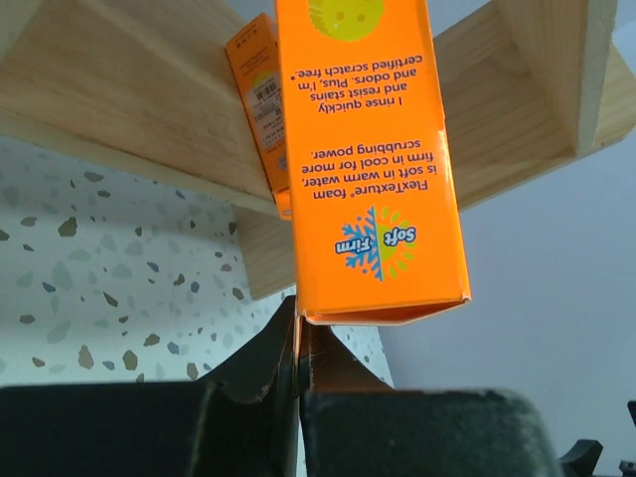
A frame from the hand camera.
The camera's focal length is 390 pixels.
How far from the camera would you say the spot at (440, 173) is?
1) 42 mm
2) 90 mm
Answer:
2
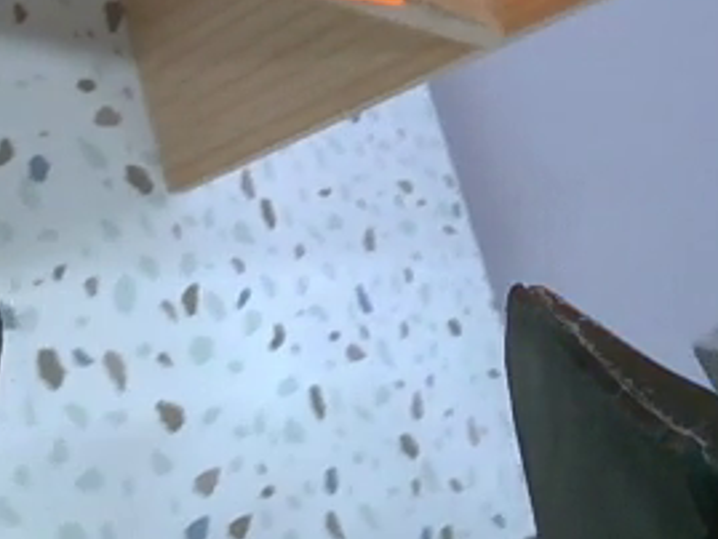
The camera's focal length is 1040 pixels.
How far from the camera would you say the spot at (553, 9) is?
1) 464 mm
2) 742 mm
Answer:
1
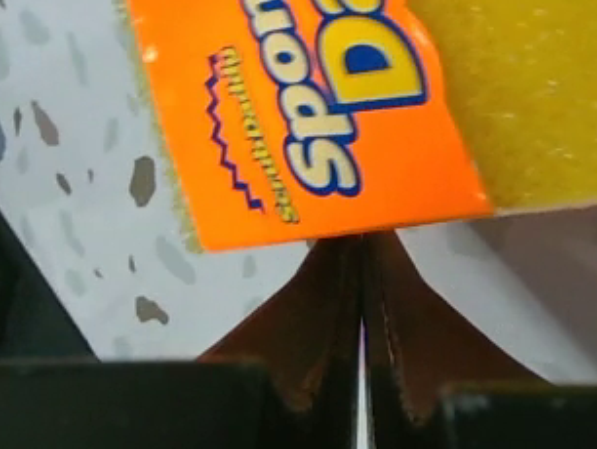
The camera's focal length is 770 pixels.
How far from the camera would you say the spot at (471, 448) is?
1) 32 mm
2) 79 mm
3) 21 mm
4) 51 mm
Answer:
1
